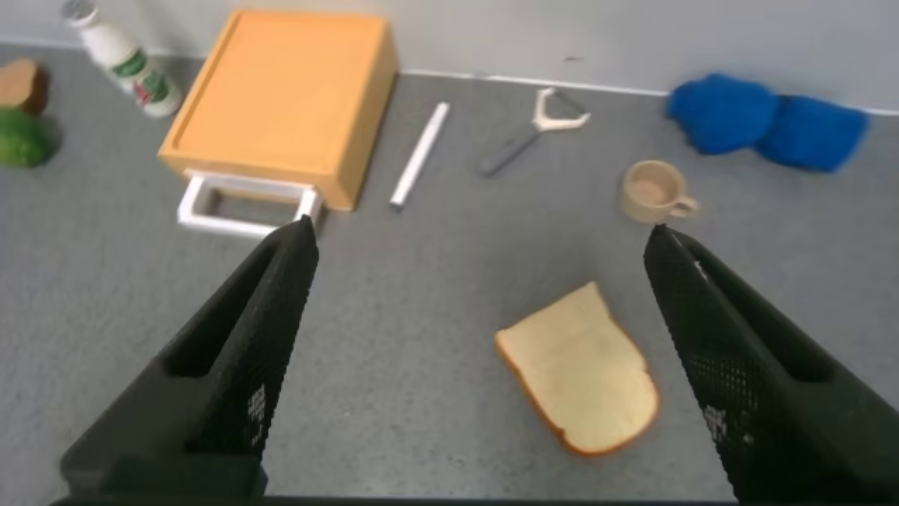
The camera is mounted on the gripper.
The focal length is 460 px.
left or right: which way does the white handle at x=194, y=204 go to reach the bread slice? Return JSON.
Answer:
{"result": "right"}
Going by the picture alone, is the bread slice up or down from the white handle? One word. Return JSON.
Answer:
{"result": "down"}
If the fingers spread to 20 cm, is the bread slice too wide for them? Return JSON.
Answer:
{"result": false}
